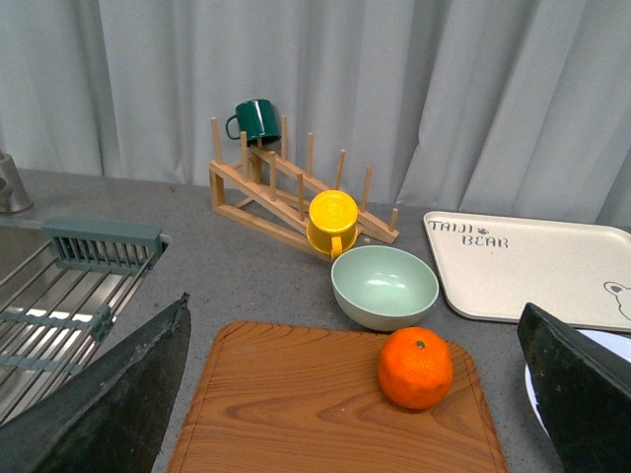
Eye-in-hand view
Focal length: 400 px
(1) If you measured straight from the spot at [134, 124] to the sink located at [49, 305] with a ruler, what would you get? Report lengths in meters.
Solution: It's about 0.361 m.
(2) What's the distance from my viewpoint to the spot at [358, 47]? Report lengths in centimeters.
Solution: Looks like 64.4 cm.
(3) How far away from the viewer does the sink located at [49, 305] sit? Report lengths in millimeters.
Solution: 602 mm from the camera.
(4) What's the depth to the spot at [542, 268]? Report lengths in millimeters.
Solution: It's 636 mm away.
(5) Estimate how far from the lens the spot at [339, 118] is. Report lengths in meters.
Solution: 0.712 m from the camera.
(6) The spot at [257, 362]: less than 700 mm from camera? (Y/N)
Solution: Y
